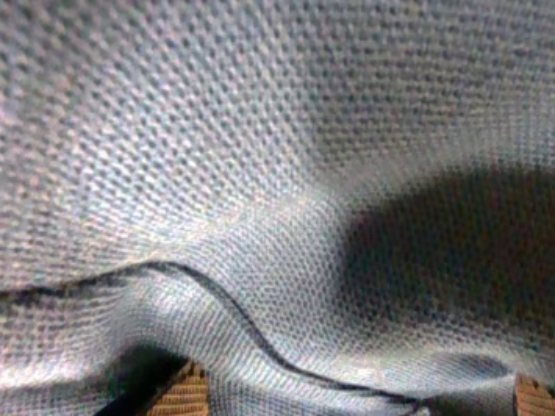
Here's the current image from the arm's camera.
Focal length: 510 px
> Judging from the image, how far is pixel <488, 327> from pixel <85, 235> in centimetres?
They're about 5.9 cm apart.
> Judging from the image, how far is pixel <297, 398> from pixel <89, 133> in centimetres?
They're about 6.6 cm apart.
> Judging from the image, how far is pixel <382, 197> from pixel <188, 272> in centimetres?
They're about 3.2 cm apart.
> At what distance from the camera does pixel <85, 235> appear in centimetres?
About 7.0 cm from the camera.
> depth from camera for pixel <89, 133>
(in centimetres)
6.2 cm from the camera.
